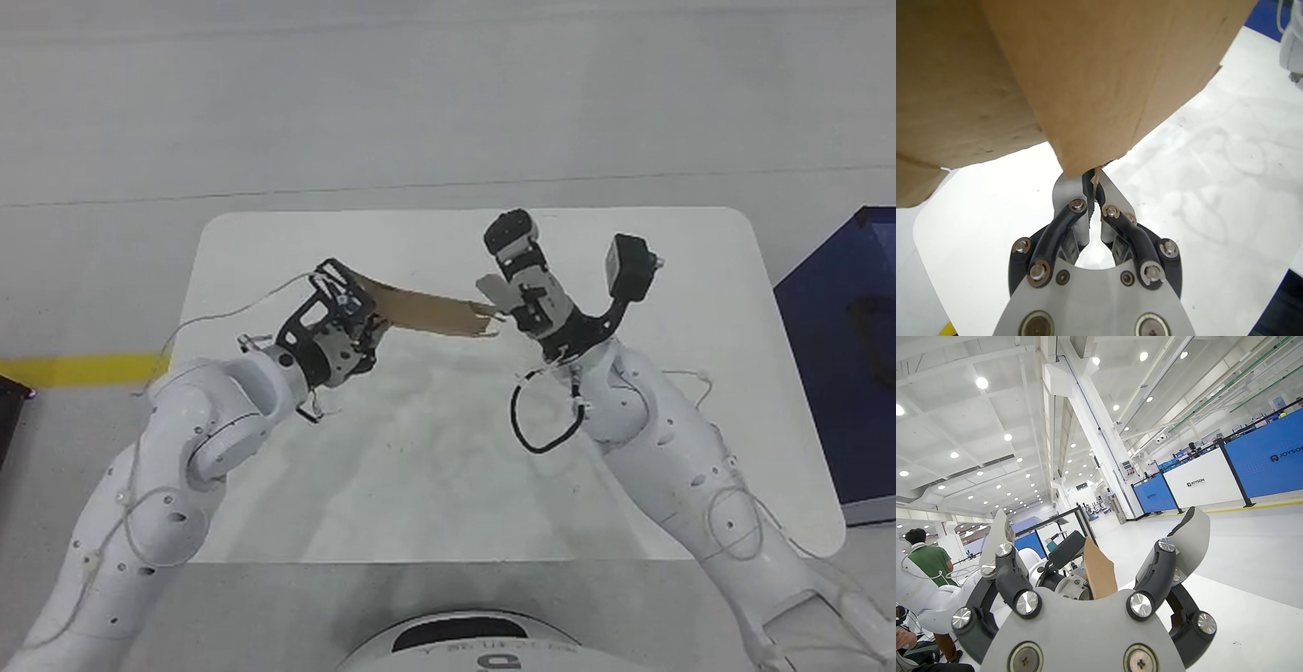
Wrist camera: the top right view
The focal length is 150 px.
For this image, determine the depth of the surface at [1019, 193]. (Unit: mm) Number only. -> 306
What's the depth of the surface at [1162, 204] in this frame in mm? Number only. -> 261
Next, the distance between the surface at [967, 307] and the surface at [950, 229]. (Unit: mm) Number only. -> 154
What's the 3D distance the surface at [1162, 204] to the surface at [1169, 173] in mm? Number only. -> 58
